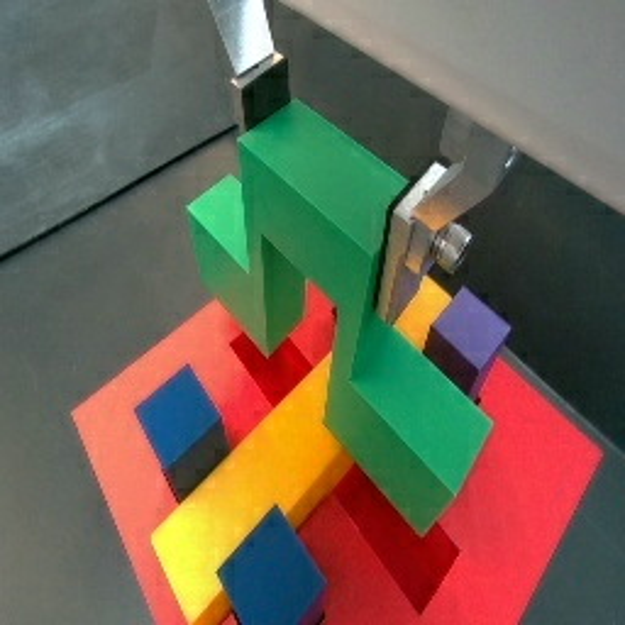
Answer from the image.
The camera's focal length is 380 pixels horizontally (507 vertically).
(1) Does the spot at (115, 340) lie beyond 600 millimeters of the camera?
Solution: nope
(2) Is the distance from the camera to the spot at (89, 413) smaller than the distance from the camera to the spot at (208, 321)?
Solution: yep
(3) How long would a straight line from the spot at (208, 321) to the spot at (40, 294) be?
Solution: roughly 199 millimeters
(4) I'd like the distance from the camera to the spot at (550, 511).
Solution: roughly 207 millimeters
